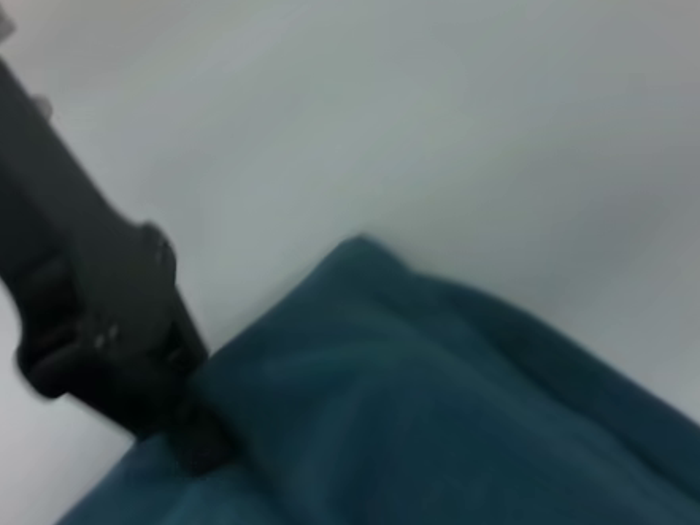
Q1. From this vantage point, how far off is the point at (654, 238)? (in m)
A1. 0.367 m

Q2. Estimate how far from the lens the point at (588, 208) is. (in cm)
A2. 37.9 cm

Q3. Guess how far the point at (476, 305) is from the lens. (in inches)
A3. 14.0 in

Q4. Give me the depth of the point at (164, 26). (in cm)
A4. 48.5 cm

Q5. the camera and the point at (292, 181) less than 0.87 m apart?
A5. yep

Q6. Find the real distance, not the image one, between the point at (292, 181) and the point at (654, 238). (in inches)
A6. 5.9 in

